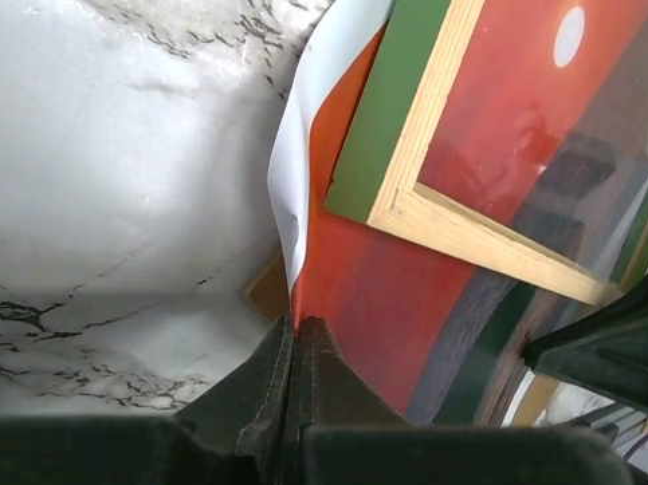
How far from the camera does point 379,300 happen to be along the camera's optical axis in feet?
0.67

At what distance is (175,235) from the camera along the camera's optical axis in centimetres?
14.1

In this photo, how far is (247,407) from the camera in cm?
8.2

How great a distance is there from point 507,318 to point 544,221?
5.7cm

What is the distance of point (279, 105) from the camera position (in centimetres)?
15.1

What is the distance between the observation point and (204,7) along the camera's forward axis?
0.13 meters

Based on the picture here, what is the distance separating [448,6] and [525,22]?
8.1cm

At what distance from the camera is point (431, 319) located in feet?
0.78

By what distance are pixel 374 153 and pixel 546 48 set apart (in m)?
0.12

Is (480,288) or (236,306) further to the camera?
(480,288)

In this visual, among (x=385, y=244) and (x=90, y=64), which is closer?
(x=90, y=64)

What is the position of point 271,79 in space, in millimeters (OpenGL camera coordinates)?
(-14, 45, -146)

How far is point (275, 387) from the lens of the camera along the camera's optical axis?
0.09 metres

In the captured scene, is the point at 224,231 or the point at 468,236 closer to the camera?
the point at 224,231

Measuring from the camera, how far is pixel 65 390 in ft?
0.44

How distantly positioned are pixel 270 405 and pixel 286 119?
87 mm

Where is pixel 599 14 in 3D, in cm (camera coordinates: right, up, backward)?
(13.1, 10.9, -25.2)

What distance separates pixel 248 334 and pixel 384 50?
0.10 metres

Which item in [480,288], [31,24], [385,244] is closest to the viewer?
[31,24]

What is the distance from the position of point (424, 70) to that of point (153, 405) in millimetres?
126

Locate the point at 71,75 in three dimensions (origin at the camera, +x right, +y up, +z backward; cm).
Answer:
(-5.4, 3.5, -11.3)

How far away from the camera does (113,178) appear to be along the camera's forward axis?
12.5 centimetres

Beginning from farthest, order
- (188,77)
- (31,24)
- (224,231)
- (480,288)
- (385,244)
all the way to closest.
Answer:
(480,288) → (385,244) → (224,231) → (188,77) → (31,24)
